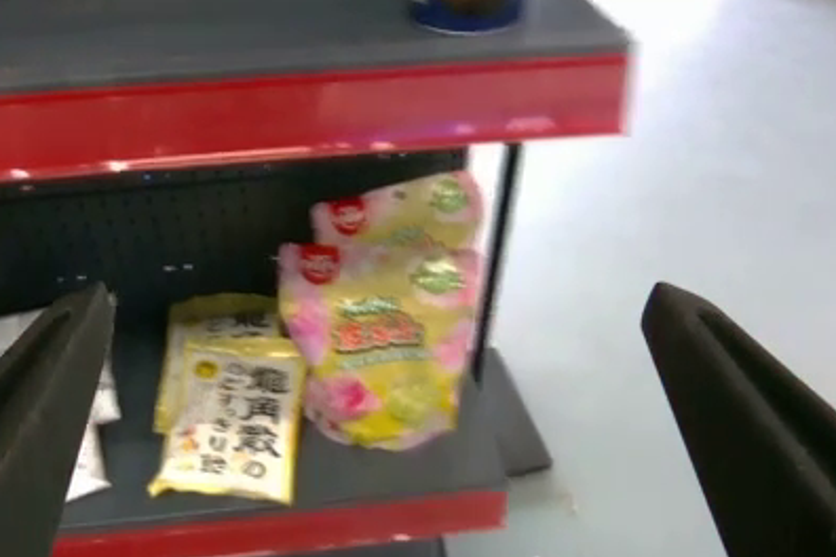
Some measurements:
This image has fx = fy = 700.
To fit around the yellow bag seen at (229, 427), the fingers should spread 4.7 inches.
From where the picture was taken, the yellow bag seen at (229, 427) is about 27.1 inches away.
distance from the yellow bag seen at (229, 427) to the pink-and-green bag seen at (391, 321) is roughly 7.8 inches
